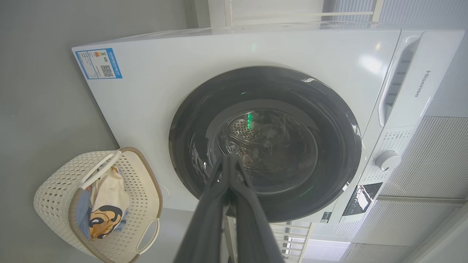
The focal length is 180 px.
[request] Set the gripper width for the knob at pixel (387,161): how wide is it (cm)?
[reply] Approximately 5.0 cm.
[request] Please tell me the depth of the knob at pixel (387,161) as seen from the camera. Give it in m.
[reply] Approximately 0.413 m.
